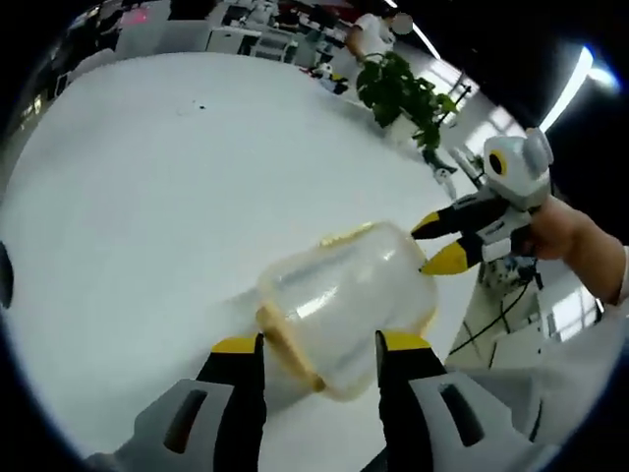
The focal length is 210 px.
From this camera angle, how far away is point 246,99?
1.226 ft

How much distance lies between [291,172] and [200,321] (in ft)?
0.77

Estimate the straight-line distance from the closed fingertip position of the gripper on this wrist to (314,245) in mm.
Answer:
132

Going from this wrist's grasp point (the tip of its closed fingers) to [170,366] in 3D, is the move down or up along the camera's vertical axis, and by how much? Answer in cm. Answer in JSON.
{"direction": "down", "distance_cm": 5.5}

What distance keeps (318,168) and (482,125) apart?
554.0 centimetres

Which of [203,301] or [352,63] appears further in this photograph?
[352,63]

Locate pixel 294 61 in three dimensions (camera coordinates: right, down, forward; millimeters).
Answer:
(-286, -1985, 1725)

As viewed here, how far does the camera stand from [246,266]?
196mm

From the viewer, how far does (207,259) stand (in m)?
0.18

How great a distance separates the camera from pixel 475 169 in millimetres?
2663

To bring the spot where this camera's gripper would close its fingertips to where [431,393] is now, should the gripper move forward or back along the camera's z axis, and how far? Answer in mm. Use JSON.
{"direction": "back", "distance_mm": 79}

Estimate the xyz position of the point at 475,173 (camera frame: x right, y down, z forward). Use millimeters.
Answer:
(2451, -1000, 2500)

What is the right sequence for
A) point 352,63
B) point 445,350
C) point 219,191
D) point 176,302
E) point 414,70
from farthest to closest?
point 414,70
point 352,63
point 445,350
point 219,191
point 176,302

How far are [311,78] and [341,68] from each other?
594 mm

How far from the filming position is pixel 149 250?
0.497 ft

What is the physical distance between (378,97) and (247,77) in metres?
0.41

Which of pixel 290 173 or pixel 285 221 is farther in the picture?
pixel 290 173

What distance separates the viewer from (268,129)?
0.34 metres

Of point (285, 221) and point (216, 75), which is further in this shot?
point (216, 75)

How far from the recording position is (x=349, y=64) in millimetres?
1039

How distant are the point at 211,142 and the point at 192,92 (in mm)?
214

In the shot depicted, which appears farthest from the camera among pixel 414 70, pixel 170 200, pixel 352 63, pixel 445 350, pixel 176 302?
pixel 414 70

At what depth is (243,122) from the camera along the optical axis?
320mm

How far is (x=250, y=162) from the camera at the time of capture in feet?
0.90

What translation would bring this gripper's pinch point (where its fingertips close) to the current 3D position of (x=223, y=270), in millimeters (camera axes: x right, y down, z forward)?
(-89, -18, 58)

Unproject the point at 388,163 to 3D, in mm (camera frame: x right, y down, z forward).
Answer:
(183, -194, 507)

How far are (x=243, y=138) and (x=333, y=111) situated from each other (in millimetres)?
380
